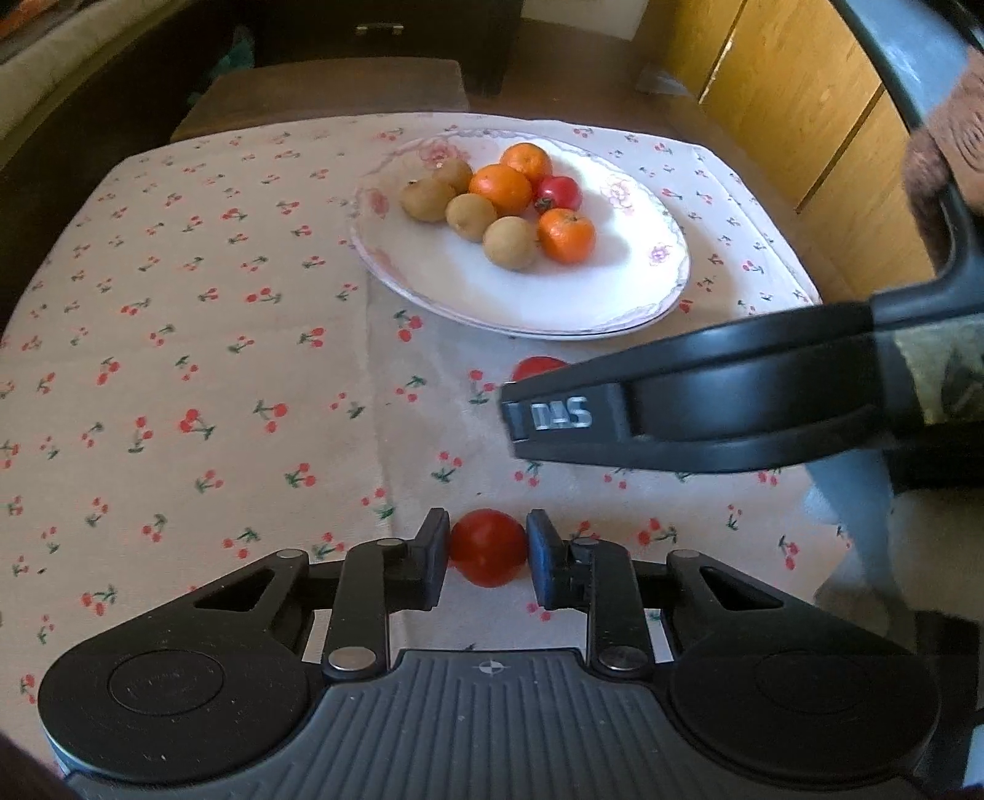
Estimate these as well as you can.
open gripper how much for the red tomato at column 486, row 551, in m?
0.026 m
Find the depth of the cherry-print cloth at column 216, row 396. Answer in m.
0.182 m
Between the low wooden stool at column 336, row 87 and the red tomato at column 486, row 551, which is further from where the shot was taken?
the low wooden stool
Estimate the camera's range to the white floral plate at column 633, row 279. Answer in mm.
240 mm
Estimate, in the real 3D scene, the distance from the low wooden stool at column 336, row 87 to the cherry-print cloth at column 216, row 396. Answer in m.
0.344 m
